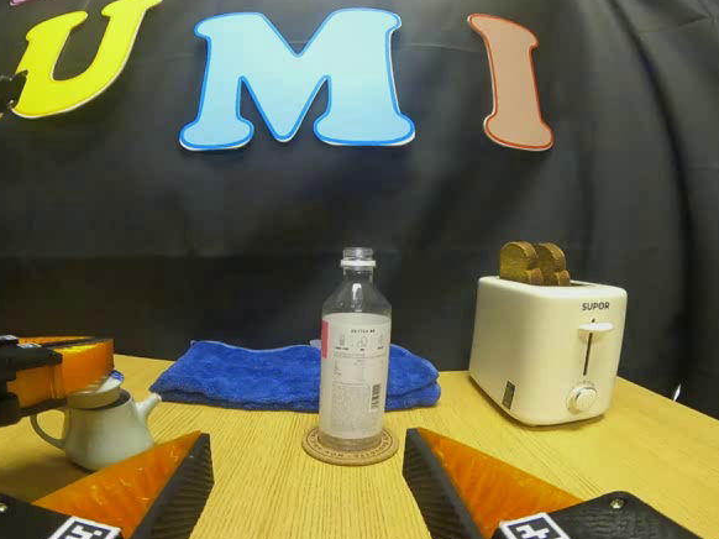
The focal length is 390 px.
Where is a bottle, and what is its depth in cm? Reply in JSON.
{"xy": [355, 331], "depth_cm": 29.0}
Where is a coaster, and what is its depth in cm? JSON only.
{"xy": [348, 459], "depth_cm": 28.8}
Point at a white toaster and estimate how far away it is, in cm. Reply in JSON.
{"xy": [546, 325], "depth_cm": 30.6}
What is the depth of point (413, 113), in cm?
52.6
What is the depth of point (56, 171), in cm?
53.8
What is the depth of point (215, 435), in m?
0.332
